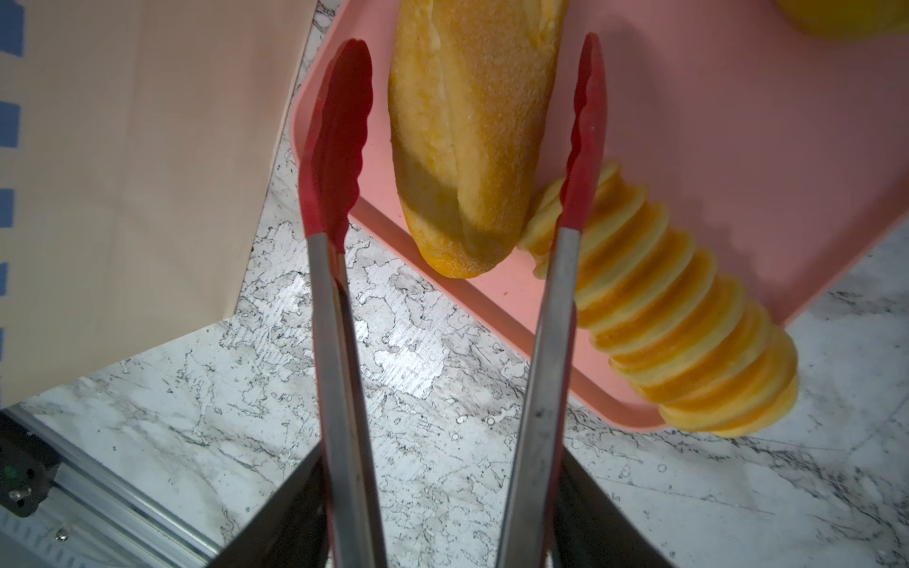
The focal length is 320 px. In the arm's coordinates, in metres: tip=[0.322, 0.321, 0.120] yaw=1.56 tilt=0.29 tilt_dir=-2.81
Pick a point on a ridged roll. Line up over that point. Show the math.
Ridged roll: pixel (678, 320)
Spot straight below the gripper: (455, 325)
Offset right in the image ≈ 0.098 m
Offset up in the image ≈ 0.023 m
Image right, in the arm's axes = (cos(yaw), sin(yaw)) = (cos(1.56), sin(1.56)) = (0.011, 1.000)
Image up, in the arm's axes = (-sin(yaw), cos(yaw)) = (-1.000, 0.011)
Move = offset right × image right + offset up × image up = 0.098 × (0.011, 1.000) + 0.023 × (-1.000, 0.011) = (-0.022, 0.098) m
Target = tip + move = (0.322, 0.321) + (-0.022, 0.098) = (0.300, 0.419) m
Length of the move = √((-0.022)² + 0.098²) = 0.100 m
Lined up before the move (within 0.02 m)? 0.100 ≥ 0.02, so no
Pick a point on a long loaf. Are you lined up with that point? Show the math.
Long loaf: pixel (467, 123)
Spot straight below the gripper: (455, 325)
Offset right in the image ≈ 0.008 m
Offset up in the image ≈ 0.097 m
Image right, in the arm's axes = (cos(yaw), sin(yaw)) = (cos(1.56), sin(1.56)) = (0.011, 1.000)
Image up, in the arm's axes = (-sin(yaw), cos(yaw)) = (-1.000, 0.011)
Move = offset right × image right + offset up × image up = 0.008 × (0.011, 1.000) + 0.097 × (-1.000, 0.011) = (-0.097, 0.009) m
Target = tip + move = (0.322, 0.321) + (-0.097, 0.009) = (0.225, 0.330) m
Length of the move = √((-0.097)² + 0.009²) = 0.097 m
Lined up (within 0.02 m)? 0.097 ≥ 0.02, so no
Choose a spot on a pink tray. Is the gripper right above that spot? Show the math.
Pink tray: pixel (713, 123)
Spot straight below the gripper: (455, 325)
Offset right in the image ≈ 0.128 m
Offset up in the image ≈ 0.105 m
Image right, in the arm's axes = (cos(yaw), sin(yaw)) = (cos(1.56), sin(1.56)) = (0.011, 1.000)
Image up, in the arm's axes = (-sin(yaw), cos(yaw)) = (-1.000, 0.011)
Move = offset right × image right + offset up × image up = 0.128 × (0.011, 1.000) + 0.105 × (-1.000, 0.011) = (-0.104, 0.129) m
Target = tip + move = (0.322, 0.321) + (-0.104, 0.129) = (0.218, 0.450) m
Length of the move = √((-0.104)² + 0.129²) = 0.166 m
Lined up (within 0.02 m)? 0.166 ≥ 0.02, so no
